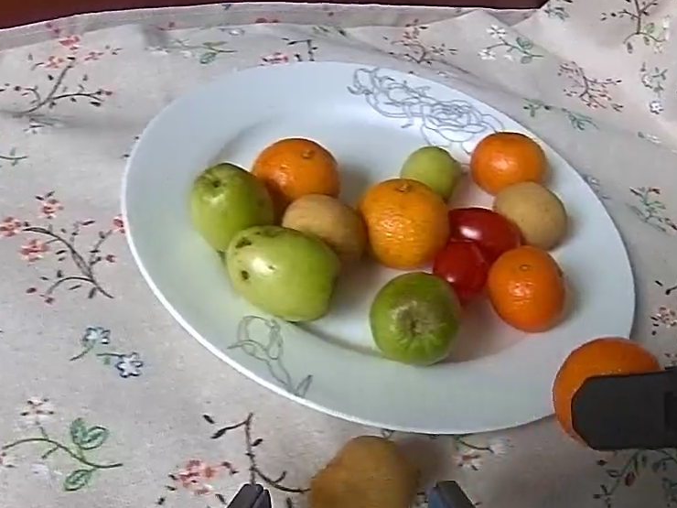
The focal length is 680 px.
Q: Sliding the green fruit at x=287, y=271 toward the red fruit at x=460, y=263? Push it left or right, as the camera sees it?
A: right
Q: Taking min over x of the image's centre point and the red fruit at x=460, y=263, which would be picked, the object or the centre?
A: the centre
